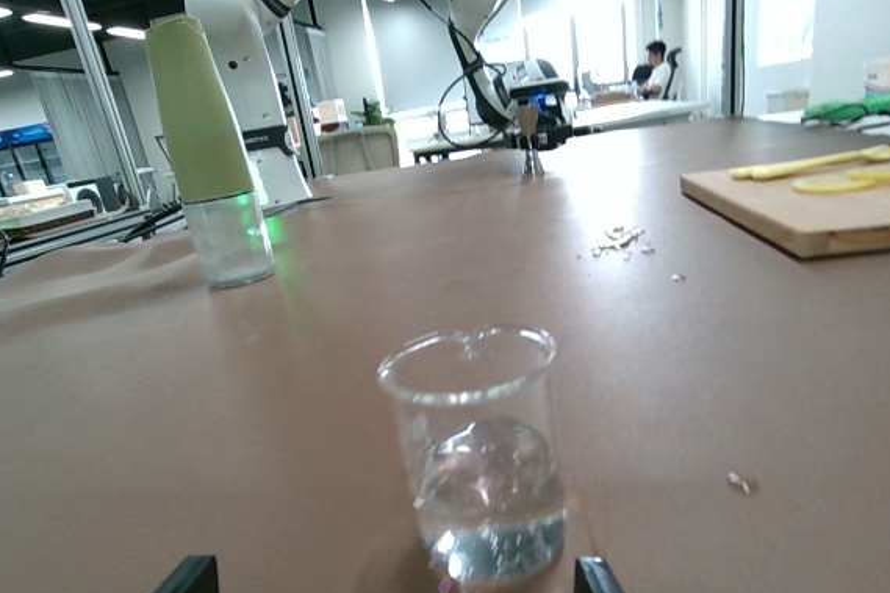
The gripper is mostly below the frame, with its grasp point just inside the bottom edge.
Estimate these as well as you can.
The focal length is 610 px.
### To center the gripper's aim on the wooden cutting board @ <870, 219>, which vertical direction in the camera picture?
up

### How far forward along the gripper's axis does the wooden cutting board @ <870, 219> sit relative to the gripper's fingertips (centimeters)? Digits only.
23.2

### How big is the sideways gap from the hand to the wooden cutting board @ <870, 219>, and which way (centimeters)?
28.7 right

